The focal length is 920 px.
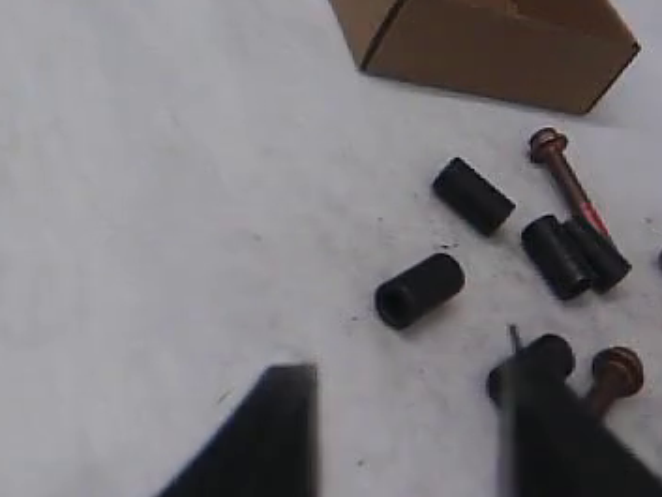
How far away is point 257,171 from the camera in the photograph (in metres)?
0.334

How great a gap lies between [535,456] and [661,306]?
1.037ft

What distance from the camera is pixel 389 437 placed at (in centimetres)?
28.3

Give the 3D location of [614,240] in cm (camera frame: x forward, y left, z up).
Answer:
(41.0, -12.7, 0.3)

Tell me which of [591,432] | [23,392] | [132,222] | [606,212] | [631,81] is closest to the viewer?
[591,432]

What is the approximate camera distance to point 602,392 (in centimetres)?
33.1

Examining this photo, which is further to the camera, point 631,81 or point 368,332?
point 631,81

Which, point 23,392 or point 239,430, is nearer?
point 239,430

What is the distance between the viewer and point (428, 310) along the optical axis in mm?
314

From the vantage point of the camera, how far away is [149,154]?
12.42 inches

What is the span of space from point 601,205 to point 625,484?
355 millimetres

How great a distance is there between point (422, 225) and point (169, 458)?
147 mm

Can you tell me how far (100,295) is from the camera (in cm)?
27.1

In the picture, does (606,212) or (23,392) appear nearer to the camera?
(23,392)

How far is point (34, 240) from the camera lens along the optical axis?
0.273 m

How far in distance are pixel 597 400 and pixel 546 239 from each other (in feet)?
0.229

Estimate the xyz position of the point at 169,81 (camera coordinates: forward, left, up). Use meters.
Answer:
(0.346, 0.060, 0.062)

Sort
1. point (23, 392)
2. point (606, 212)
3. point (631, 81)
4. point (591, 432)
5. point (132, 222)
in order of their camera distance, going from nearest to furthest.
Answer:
point (591, 432) < point (23, 392) < point (132, 222) < point (606, 212) < point (631, 81)

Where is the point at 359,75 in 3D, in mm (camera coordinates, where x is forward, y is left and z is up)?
(406, -12, 77)

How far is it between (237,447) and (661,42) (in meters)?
0.574

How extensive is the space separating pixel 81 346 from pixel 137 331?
0.017m

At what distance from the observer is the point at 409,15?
0.393 m

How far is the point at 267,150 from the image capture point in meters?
0.344
